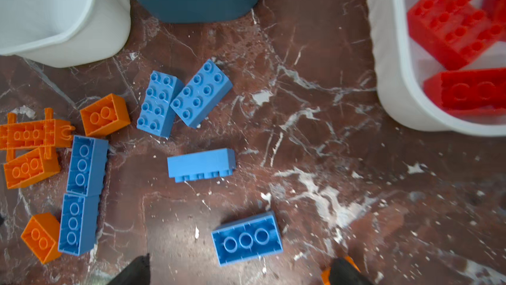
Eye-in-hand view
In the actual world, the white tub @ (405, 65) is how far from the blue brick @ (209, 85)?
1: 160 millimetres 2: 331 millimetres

1

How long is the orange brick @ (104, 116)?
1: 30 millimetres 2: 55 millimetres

2

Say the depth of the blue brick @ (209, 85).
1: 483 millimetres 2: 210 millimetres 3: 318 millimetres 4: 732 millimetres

2

